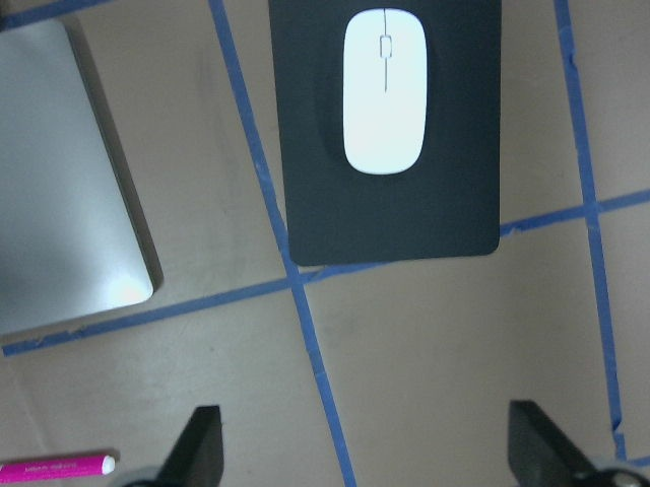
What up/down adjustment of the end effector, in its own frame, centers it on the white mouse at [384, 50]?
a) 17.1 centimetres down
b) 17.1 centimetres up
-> b
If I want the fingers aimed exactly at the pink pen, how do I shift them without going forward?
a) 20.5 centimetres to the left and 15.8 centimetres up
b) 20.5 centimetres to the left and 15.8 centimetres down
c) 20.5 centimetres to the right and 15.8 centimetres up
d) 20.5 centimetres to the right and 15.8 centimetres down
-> b
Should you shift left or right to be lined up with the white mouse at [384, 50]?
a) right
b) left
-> a
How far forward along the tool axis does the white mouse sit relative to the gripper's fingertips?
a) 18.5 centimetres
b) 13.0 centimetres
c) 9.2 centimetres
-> a
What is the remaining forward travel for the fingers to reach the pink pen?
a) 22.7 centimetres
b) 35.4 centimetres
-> a
